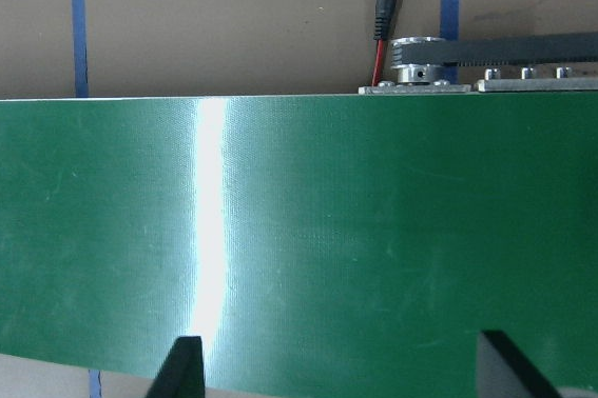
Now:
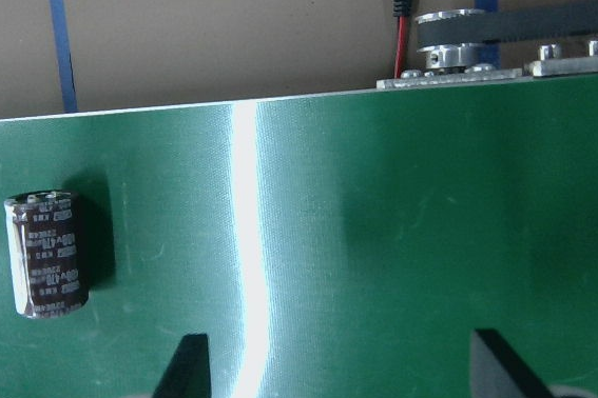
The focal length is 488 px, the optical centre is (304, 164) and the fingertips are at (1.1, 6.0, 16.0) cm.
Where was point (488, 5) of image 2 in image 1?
[450, 35]
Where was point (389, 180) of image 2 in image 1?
[361, 168]
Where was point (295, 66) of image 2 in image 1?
[289, 73]
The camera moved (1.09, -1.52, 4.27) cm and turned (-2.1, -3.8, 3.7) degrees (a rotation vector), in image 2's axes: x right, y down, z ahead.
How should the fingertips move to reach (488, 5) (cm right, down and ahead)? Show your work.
In image 1: (450, 35)
Lens distortion: small
With the camera's turn undone = (450, 35) rotated by (2.1, 3.8, -3.7) degrees = (478, 2)
Disparity in x = 478 - 488 = -10 px
Pixels from centre = 478 - 304 = 174 px
Depth = (focal length * move right - pixels from centre * move ahead) / disparity = (488 * 1.09 - 174 * 4.27) / (-10) = (531.92 - 742.98) / (-10) = -211.06 / (-10) = 21.1 cm
Right of the camera = (x - centre x) * depth / focal length = (488 - 304) * 21.1 / 488 = 8.0 cm
Down from the camera = (y - centre y) * depth / focal length = (5 - 164) * 21.1 / 488 = -6.9 cm
Offset = (right, down, depth) - fingertips = (8.0, -6.9, 21.1) - (1.1, 6.0, 16.0) = (6.9, -12.9, 5.1) cm
Is that point where the fingertips would close? no
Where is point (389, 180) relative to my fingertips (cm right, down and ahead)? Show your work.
In image 1: (361, 168)
Lens distortion: small
With the camera's turn undone = (361, 168) rotated by (2.1, 3.8, -3.7) degrees = (394, 145)
Disparity in y = 145 - 180 = -35 px
Pixels from centre = 145 - 164 = -19 px
Depth = (focal length * move down - pixels from centre * move ahead) / disparity = (488 * (-1.52) - (-19) * 4.27) / (-35) = (-741.76 - (-81.13)) / (-35) = -660.63 / (-35) = 18.9 cm
Right of the camera = (x - centre x) * depth / focal length = (389 - 304) * 18.9 / 488 = 3.3 cm
Down from the camera = (y - centre y) * depth / focal length = (180 - 164) * 18.9 / 488 = 0.6 cm
Offset = (right, down, depth) - fingertips = (3.3, 0.6, 18.9) - (1.1, 6.0, 16.0) = (2.2, -5.4, 2.9) cm
Is that point where the fingertips would close? no
